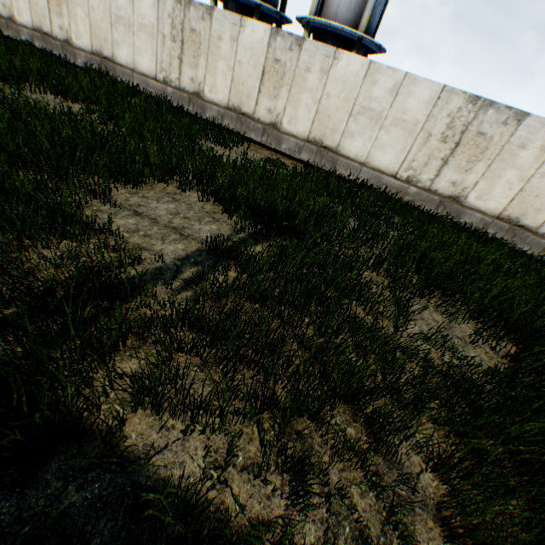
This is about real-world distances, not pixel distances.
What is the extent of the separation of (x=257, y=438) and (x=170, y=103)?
12926 mm

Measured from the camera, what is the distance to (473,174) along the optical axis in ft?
30.1

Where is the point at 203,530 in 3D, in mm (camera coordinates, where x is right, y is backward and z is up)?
(-488, -1939, -1839)

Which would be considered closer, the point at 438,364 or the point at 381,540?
the point at 381,540

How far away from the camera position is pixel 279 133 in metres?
11.0

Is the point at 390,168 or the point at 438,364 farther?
the point at 390,168

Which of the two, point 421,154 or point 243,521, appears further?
point 421,154

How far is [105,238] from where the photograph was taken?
3740 millimetres

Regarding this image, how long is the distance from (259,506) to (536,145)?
1164 cm

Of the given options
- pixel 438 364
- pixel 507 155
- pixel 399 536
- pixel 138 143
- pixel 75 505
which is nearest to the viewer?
pixel 75 505

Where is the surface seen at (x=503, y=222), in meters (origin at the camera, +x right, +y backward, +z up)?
(8.01, -9.45, 1.73)

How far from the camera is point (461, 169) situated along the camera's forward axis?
9242 mm

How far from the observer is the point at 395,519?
2.11 metres

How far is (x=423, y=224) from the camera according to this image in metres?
9.04

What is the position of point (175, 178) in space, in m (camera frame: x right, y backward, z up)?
(-2.32, -6.55, 2.26)

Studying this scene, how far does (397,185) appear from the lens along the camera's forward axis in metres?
10.2

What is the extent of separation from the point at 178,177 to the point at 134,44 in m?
9.68

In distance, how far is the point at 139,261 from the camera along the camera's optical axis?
151 inches

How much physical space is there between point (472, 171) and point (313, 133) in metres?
5.65

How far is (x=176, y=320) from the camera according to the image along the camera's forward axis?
9.91 feet

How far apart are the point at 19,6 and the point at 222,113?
1169cm

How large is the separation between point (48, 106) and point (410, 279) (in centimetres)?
967

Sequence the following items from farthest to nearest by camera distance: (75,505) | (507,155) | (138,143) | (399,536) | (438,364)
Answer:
(507,155), (138,143), (438,364), (399,536), (75,505)
